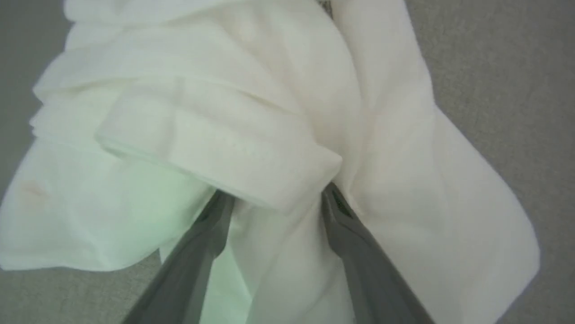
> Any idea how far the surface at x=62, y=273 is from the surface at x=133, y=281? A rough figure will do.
Around 4 cm.
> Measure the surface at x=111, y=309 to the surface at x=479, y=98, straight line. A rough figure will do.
Around 24 cm.
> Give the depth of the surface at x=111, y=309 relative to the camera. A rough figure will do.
Around 11 cm.
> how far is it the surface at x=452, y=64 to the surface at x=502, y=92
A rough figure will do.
Around 4 cm.
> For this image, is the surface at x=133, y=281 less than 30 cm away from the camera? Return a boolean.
True
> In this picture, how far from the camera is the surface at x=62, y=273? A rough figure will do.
Around 11 cm.
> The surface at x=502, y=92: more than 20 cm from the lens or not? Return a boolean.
False
